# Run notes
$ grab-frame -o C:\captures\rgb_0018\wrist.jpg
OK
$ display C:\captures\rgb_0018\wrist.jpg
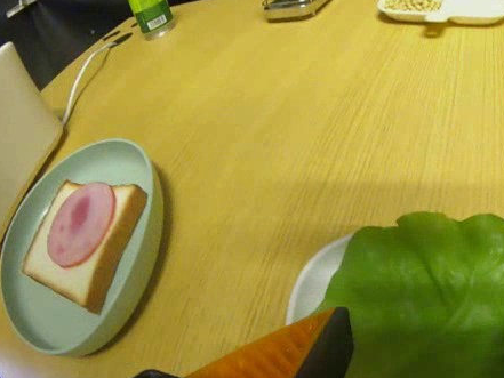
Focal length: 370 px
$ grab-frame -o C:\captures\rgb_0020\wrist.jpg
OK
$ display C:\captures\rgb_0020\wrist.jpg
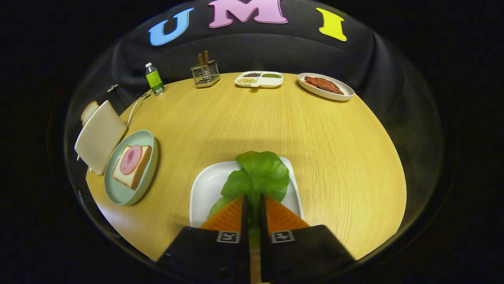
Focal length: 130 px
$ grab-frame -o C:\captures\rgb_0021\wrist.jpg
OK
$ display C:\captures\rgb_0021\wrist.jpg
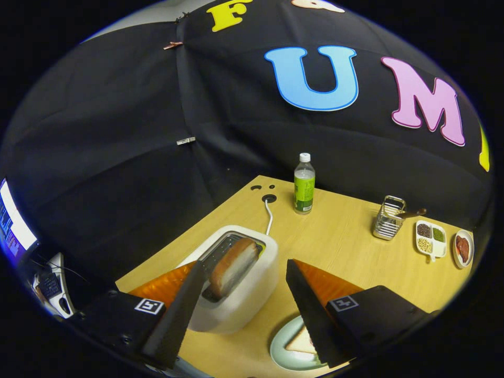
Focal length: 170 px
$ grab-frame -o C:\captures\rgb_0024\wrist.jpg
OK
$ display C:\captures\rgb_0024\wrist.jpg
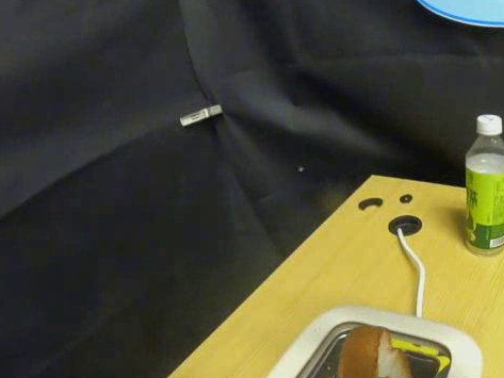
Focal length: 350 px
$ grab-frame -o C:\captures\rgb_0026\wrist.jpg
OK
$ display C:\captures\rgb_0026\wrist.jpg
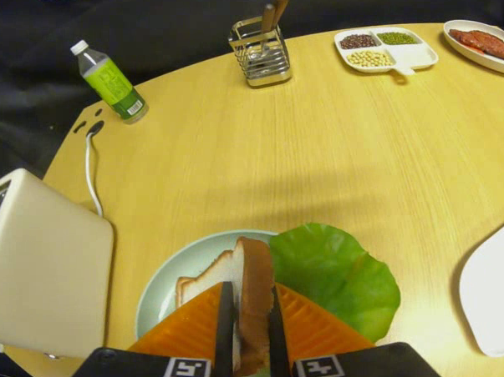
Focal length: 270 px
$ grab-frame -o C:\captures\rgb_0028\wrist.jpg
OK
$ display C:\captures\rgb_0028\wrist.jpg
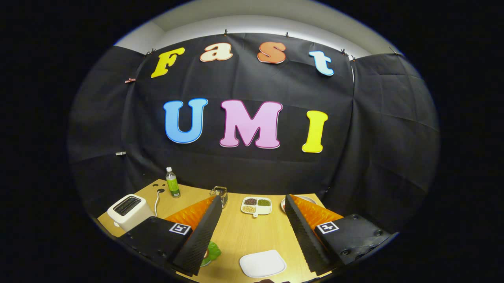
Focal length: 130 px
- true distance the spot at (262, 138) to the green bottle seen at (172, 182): 607 mm
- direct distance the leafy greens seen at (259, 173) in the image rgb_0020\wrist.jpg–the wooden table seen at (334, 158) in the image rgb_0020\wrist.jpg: 136 mm
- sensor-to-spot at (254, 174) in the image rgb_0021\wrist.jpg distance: 852 mm
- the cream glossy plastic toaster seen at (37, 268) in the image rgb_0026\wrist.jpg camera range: 185 mm
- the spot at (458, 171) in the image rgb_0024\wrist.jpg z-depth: 582 mm
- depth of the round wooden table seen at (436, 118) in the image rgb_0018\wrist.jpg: 242 mm
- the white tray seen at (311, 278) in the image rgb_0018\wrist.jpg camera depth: 192 mm
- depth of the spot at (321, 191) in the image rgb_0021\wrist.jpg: 645 mm
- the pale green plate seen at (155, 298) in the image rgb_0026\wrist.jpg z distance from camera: 219 mm
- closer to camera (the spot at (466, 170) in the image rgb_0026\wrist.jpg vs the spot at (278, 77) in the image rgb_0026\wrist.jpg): the spot at (466, 170) in the image rgb_0026\wrist.jpg
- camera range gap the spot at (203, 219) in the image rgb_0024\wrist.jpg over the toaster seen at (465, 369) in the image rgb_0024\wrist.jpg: 659 mm
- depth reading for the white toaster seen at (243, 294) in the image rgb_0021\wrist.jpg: 171 mm
